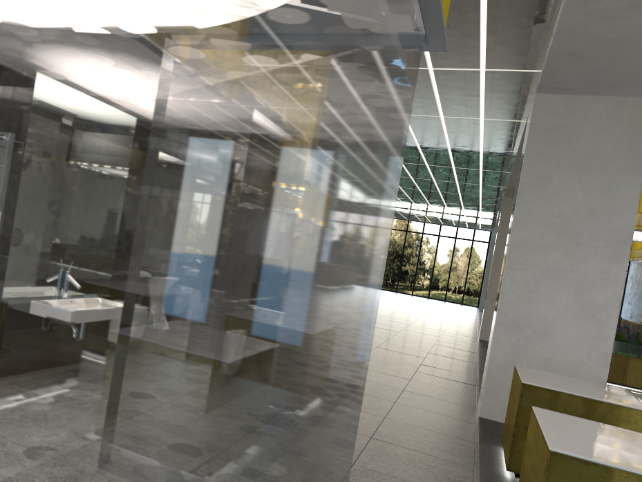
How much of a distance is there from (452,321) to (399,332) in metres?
10.1

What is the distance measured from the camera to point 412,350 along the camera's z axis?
55.7 ft

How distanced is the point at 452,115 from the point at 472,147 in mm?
3631

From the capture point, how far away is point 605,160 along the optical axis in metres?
10.4

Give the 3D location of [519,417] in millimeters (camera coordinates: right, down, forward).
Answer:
(2221, 2037, 7495)

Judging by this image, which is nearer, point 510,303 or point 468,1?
point 468,1

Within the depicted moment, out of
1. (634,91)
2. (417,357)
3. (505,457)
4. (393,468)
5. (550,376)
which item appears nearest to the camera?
(393,468)

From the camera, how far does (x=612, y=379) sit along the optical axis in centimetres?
1777

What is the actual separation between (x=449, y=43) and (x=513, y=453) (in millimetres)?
6269

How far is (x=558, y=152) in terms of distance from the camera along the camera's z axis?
10513 mm

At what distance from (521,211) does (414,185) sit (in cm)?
1794

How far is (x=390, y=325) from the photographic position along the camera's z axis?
22801mm

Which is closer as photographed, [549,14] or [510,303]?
[549,14]

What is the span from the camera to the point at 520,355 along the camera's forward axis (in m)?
10.5

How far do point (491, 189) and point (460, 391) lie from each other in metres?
15.3

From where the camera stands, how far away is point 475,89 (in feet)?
41.4

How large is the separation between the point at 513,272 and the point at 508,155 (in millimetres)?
9024

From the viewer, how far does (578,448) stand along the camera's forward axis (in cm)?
478

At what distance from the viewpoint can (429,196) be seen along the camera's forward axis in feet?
104

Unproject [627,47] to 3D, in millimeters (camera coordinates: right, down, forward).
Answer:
(3694, -2386, 8342)

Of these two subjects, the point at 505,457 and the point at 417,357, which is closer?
the point at 505,457

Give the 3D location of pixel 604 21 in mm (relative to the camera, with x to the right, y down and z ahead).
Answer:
(3137, -2492, 7612)

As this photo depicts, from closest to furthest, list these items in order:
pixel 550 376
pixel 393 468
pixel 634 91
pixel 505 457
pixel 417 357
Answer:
pixel 393 468 < pixel 505 457 < pixel 550 376 < pixel 634 91 < pixel 417 357
